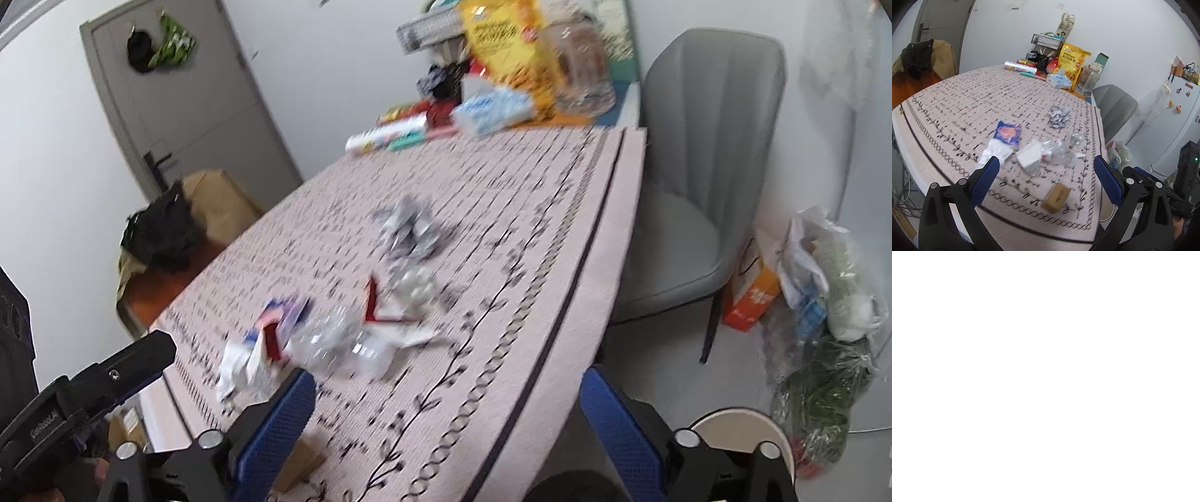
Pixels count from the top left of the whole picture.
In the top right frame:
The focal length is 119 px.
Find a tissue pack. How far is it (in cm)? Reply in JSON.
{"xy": [1059, 80], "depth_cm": 61.6}
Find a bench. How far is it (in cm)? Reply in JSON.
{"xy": [949, 108], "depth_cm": 25.0}
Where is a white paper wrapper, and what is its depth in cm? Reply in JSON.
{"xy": [996, 150], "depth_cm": 18.4}
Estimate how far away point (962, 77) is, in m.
0.400
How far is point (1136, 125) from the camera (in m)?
1.056
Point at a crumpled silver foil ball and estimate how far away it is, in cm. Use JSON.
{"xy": [1059, 116], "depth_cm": 33.4}
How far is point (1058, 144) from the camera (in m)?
0.251
